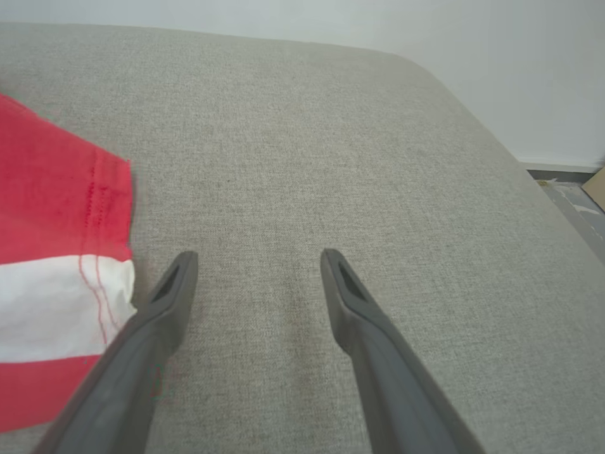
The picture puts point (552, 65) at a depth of 66.1 centimetres.
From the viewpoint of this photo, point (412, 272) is 17.8 centimetres away.
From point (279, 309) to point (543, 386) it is 13.9 centimetres.
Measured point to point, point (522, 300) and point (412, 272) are 6.9 centimetres apart.
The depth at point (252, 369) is 12.8 centimetres.
